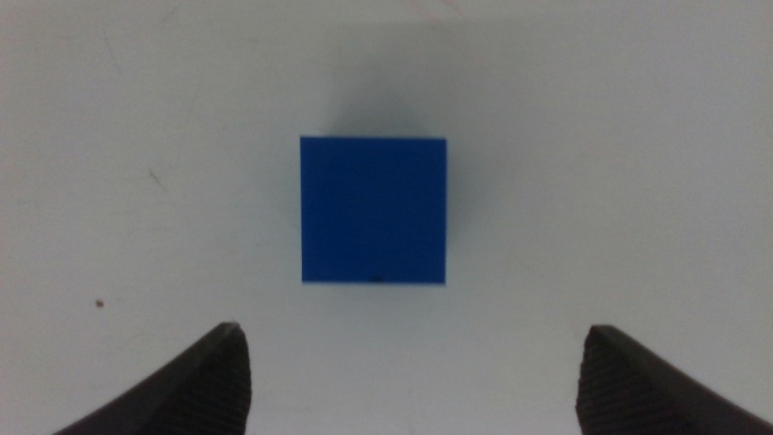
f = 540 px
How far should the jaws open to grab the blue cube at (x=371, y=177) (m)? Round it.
roughly 0.05 metres
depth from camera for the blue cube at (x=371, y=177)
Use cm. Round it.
roughly 19 centimetres
